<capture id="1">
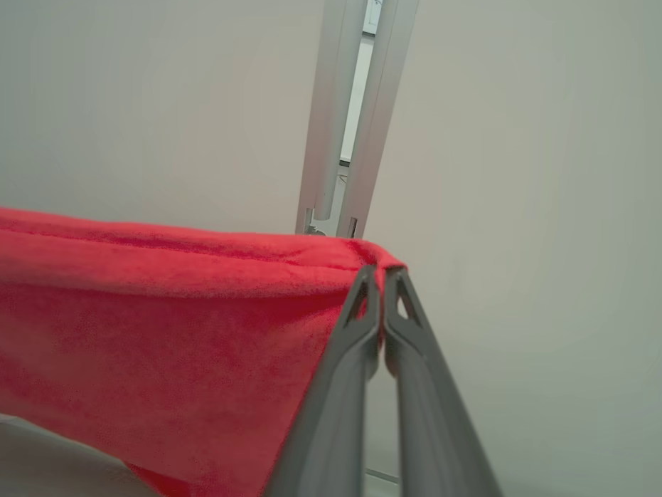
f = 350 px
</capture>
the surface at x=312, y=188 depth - 0.405 m
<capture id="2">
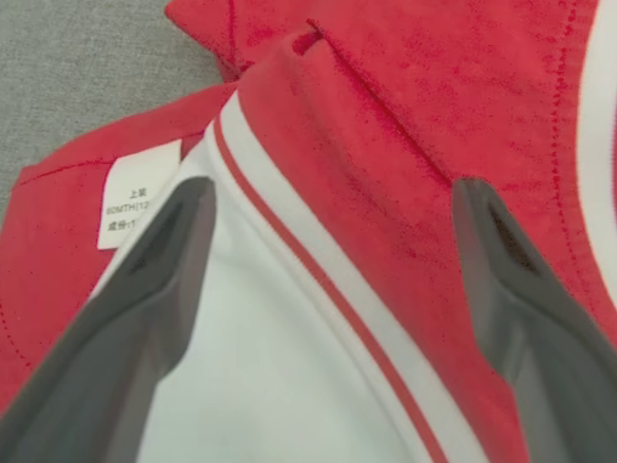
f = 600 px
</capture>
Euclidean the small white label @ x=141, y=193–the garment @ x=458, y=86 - 0.097 m
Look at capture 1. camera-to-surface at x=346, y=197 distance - 0.402 m
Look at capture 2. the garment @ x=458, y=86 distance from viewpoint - 0.132 m
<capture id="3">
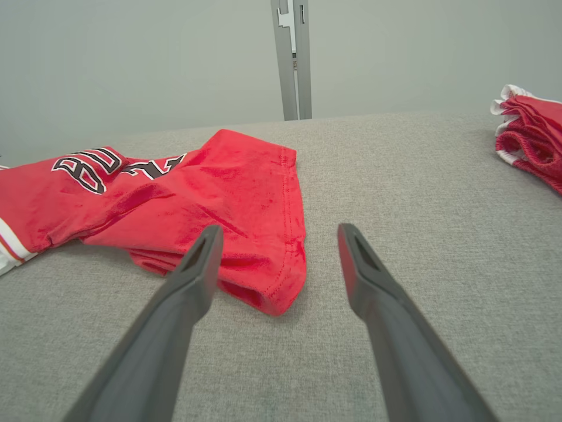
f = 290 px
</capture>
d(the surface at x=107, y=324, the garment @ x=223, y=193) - 0.132 m
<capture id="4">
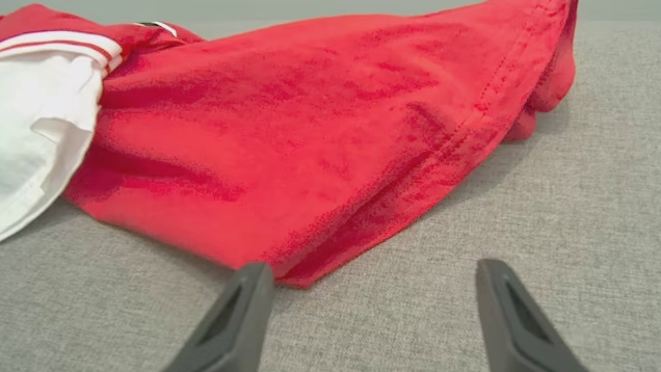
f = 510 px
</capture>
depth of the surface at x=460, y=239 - 0.198 m
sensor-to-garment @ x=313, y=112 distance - 0.229 m
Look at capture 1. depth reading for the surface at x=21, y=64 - 0.400 m
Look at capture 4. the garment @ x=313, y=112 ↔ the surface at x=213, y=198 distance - 0.057 m
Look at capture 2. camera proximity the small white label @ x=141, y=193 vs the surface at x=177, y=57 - the small white label @ x=141, y=193
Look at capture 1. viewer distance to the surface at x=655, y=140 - 0.309 m
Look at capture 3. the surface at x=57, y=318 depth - 0.207 m
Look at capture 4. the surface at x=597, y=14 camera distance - 0.645 m
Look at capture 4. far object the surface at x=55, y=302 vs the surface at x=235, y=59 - the surface at x=235, y=59
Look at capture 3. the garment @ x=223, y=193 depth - 0.251 m
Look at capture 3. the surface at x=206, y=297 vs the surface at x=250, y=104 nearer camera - the surface at x=206, y=297
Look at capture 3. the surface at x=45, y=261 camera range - 0.251 m
